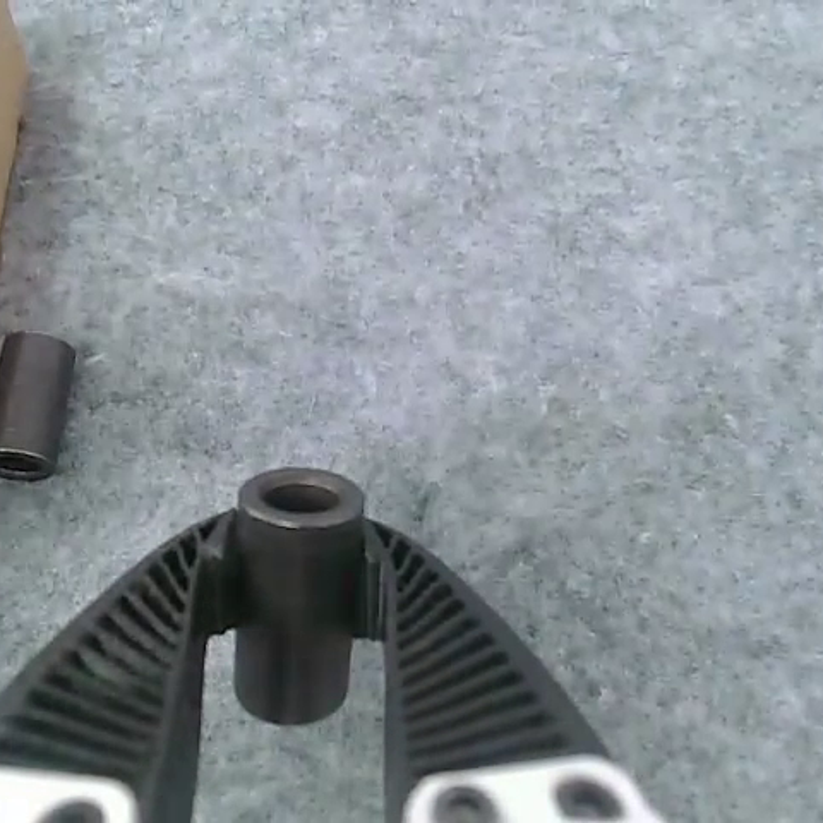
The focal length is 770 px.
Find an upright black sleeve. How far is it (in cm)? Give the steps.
Pixel: (295, 618)
Edge pixels: (300, 468), (300, 722)
Size in the image = 722 - 468 = 254 px
Real size ≈ 4.2 cm
Depth = focal length × real size / size in the image = 770 × 4.2 / 254 = 12.7 cm
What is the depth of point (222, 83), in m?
0.296
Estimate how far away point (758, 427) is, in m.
0.224
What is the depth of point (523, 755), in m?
0.083
